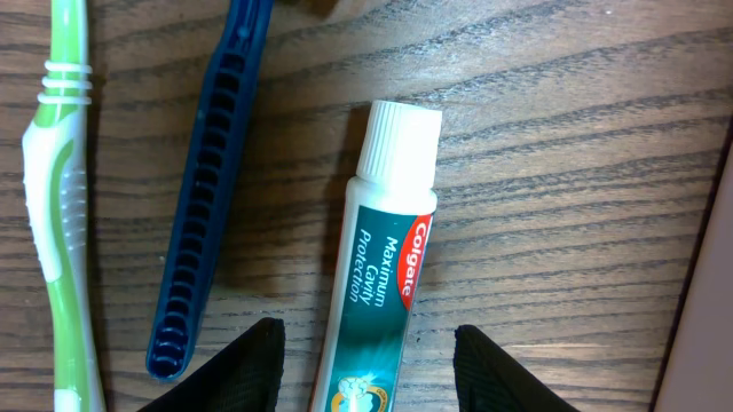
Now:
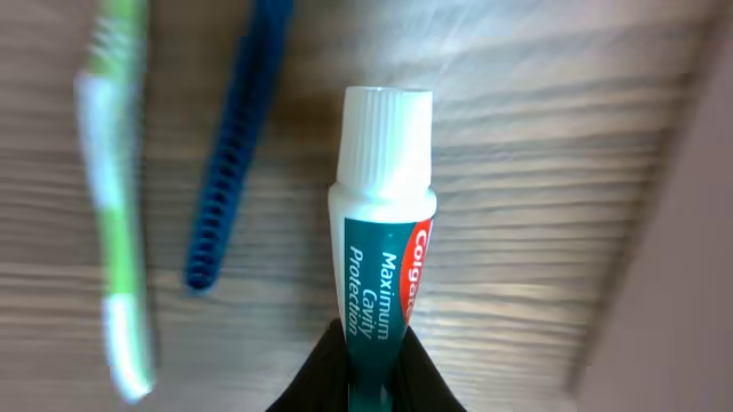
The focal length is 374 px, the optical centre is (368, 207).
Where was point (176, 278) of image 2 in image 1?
[138, 362]
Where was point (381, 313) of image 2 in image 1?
moved
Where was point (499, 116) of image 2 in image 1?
[515, 145]
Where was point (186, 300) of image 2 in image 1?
[152, 388]
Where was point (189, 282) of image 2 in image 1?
[153, 367]
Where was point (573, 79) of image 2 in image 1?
[596, 98]
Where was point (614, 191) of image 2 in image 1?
[657, 225]
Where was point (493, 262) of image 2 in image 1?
[522, 320]
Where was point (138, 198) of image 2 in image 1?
[90, 267]
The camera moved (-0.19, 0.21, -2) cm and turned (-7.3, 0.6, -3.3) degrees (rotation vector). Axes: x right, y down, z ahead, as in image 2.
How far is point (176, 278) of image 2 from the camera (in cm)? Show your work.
Match in image 1: (138, 362)
Lens distortion: small
Without the rotation = (138, 362) rotated by (7.3, -0.6, 3.3) degrees = (135, 297)
Shift in x = 135 - 176 = -41 px
Pixels from centre = 135 - 368 = -233 px
Depth = (focal length · move right - pixels from centre · move ahead) / shift = (374 · (-0.19) - (-233) · (-2)) / (-41) = (-71.06 - 466) / (-41) = -537.06 / (-41) = 13.1 cm
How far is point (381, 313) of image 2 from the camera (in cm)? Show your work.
Match in image 1: it moved, so can't triangulate
Depth ≈ 7.0 cm
